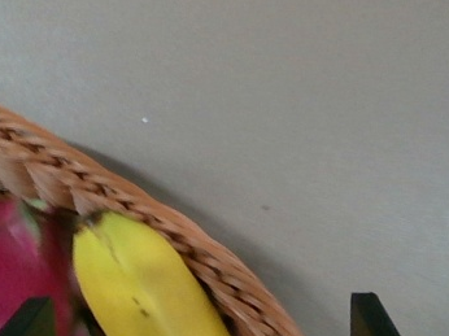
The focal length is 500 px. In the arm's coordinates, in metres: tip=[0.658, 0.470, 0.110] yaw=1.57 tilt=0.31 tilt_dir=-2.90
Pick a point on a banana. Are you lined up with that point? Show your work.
Banana: at (162, 325)
Where the gripper would land: (218, 288)
Error right in the image ≈ -0.019 m
Error up in the image ≈ -0.011 m
Image right, in the arm's axes = (cos(yaw), sin(yaw)) = (cos(1.57), sin(1.57)) = (0.001, 1.000)
Image up, in the arm's axes = (-sin(yaw), cos(yaw)) = (-1.000, 0.001)
Move = error right × image right + error up × image up = -0.019 × (0.001, 1.000) + (-0.011) × (-1.000, 0.001) = (0.011, -0.019) m
Target = tip + move = (0.658, 0.470) + (0.011, -0.019) = (0.669, 0.451) m
Length of the move = √(0.011² + (-0.019)²) = 0.022 m
Lined up (within 0.02 m)? 0.022 ≥ 0.02, so no
